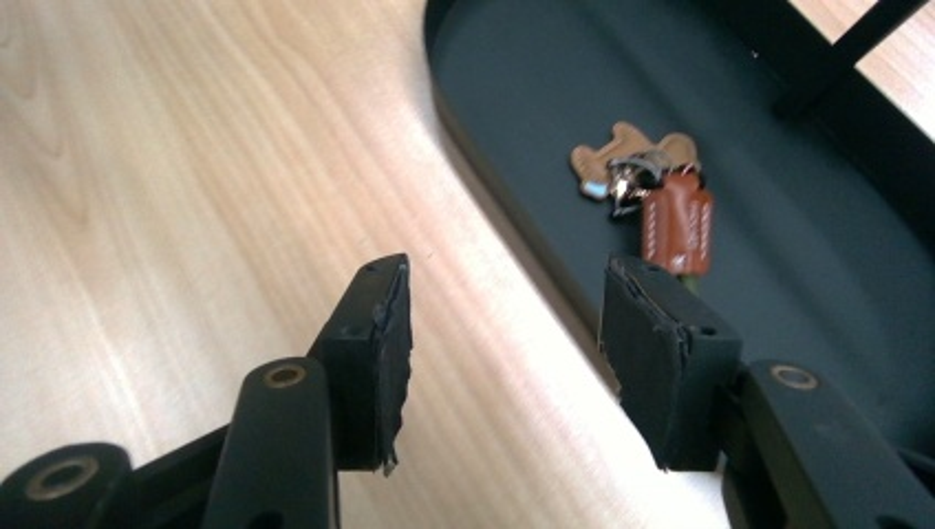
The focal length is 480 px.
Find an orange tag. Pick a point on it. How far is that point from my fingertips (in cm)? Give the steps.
Where the fingertips would meet: at (504, 301), depth ≈ 11.2 cm
Orange tag: at (680, 203), depth ≈ 19.4 cm
Forward = object depth − fingertip depth = 19.4 − 11.2 = 8.2 cm
Right of the fingertips ≈ 7.8 cm
Down from the fingertips ≈ -3.3 cm
Distance = √(forward² + right² + down²) = √(8.2² + 7.8² + (-3.3)²) = 11.8 cm
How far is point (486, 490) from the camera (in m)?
0.187
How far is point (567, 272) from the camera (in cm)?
19.1
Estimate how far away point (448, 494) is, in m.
0.187
